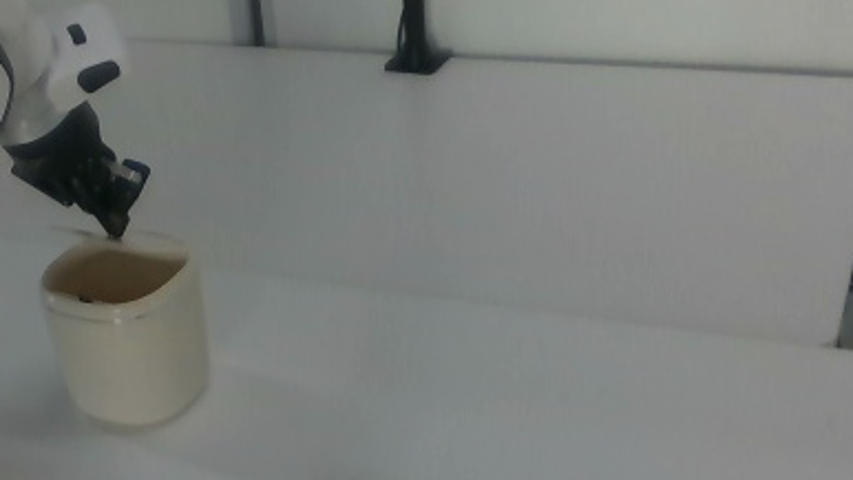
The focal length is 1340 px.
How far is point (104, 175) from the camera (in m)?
1.062
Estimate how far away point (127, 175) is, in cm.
106.5
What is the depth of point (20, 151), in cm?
101.6
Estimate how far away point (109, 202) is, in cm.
111.6
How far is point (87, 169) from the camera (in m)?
1.061
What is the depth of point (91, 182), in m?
1.080
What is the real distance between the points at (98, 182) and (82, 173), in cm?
1.4
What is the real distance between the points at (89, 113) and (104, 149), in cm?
3.4
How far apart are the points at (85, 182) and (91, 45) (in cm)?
13.2
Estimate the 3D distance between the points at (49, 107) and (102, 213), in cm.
16.2
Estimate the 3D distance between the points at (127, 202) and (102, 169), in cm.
4.2
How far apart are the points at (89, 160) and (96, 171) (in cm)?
1.6
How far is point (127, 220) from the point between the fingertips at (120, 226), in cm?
1.7
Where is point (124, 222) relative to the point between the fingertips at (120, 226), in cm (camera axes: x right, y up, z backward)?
0.5, 0.2, 2.1
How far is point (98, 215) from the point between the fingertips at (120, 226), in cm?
3.5
